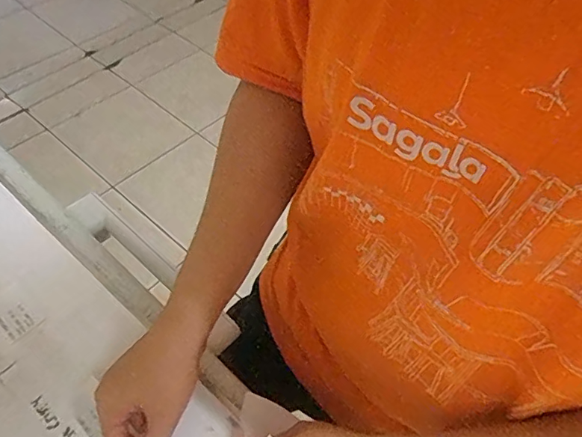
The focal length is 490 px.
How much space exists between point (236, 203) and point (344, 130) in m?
0.18

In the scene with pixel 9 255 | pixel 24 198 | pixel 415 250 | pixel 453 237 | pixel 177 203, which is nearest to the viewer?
pixel 453 237

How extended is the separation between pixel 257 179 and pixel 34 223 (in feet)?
1.02

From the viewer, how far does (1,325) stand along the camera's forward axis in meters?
0.49

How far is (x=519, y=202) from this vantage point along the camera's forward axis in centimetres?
22.5

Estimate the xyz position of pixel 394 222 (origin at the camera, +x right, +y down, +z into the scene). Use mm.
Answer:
(63, 2, 306)

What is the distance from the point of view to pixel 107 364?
1.576ft

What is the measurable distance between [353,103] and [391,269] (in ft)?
0.40

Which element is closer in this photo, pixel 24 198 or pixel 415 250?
pixel 415 250

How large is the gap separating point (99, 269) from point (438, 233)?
413mm

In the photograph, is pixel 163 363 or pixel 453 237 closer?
pixel 453 237

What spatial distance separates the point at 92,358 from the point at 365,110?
38.3 centimetres

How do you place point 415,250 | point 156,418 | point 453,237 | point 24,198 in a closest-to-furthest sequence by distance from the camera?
point 453,237, point 415,250, point 156,418, point 24,198

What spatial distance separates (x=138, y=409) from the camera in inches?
15.83

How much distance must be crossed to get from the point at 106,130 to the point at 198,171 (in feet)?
1.30

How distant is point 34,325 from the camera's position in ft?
1.63

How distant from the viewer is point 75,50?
7.246 ft

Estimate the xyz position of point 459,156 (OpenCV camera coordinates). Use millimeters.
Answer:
(81, -31, 241)

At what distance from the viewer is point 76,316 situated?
511 millimetres

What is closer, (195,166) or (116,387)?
(116,387)

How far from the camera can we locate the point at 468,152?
0.24 metres

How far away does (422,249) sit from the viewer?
292 millimetres

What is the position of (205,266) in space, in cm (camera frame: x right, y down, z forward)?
(-7.6, 4.1, 42.6)
